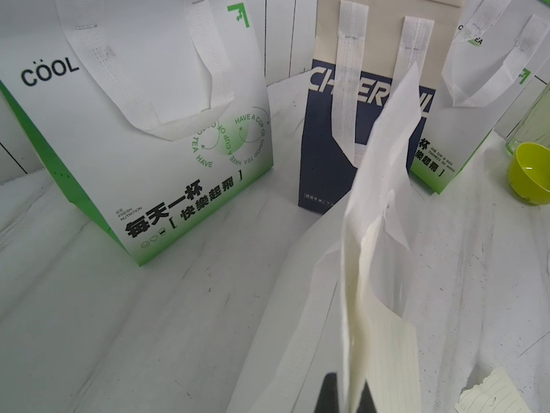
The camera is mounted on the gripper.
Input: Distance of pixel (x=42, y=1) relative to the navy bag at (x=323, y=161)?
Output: Approximately 0.227 m.
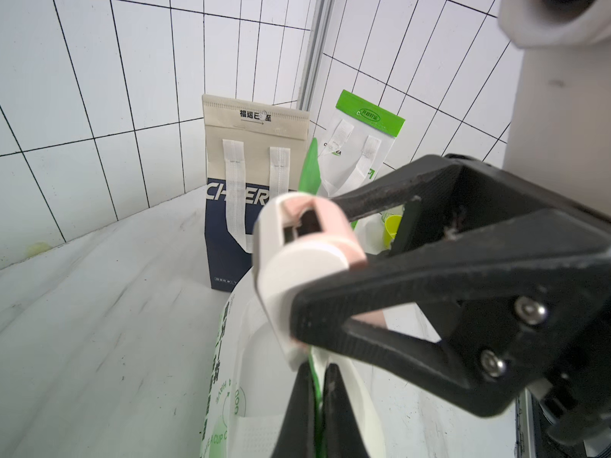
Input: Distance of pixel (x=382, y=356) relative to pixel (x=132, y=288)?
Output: Approximately 0.410 m.
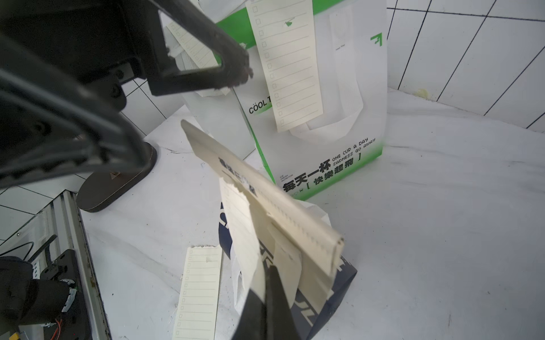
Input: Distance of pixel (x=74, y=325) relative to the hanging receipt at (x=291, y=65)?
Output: Approximately 0.521 m.
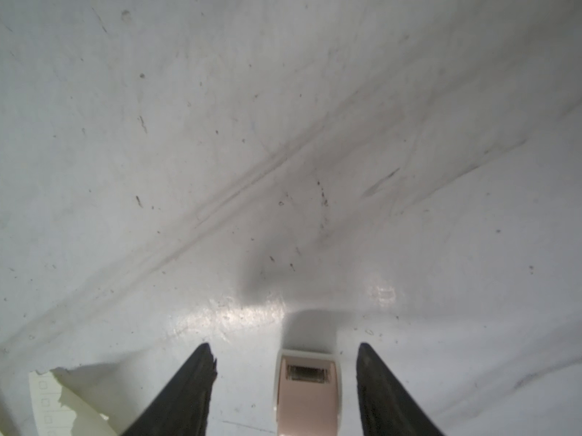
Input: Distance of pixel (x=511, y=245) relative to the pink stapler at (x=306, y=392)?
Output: Approximately 0.100 m.
